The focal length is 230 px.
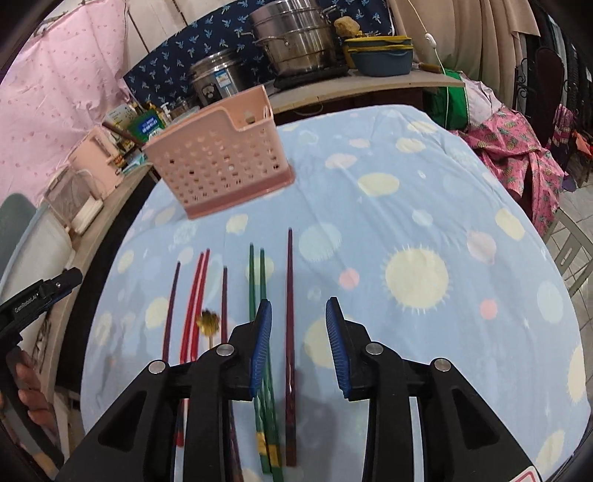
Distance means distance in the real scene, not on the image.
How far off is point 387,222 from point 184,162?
0.268m

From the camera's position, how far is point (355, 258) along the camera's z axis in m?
0.217

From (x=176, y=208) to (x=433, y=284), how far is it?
420mm

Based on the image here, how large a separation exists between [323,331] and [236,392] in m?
0.128

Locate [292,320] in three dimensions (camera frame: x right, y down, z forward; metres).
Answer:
(-0.005, 0.063, 0.198)

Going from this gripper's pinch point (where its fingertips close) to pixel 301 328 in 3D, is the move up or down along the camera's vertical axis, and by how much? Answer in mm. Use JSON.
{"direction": "down", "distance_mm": 32}

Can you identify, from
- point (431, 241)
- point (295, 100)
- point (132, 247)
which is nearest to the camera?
point (431, 241)

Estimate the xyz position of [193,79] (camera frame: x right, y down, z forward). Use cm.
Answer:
(-43.6, -70.8, 68.4)

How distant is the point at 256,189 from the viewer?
32.3 cm

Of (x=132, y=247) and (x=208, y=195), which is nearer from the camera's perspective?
(x=208, y=195)

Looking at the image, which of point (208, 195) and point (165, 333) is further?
point (208, 195)

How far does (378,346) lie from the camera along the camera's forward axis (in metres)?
0.077

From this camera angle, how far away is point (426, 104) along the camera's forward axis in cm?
63.4

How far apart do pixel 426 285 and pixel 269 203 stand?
22.0 cm

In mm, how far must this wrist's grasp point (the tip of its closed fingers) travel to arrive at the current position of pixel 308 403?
86

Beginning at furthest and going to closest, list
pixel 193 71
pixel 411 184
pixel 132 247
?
1. pixel 193 71
2. pixel 132 247
3. pixel 411 184

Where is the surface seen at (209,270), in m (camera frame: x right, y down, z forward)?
(-0.108, 0.026, 0.265)

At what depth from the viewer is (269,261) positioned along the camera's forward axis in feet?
0.806

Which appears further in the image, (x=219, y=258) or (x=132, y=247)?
(x=132, y=247)

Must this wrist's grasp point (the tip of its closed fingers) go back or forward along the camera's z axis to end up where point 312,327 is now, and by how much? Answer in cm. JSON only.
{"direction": "forward", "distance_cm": 5.9}

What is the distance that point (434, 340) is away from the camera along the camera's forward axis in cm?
14.9

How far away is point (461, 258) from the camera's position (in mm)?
179

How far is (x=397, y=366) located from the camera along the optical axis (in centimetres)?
6.6

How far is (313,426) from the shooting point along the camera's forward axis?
5.37 inches

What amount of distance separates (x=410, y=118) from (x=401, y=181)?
0.761 feet

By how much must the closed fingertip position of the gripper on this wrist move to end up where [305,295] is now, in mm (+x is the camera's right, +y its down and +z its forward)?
(6, 6, 80)

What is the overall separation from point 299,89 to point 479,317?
79.8 centimetres
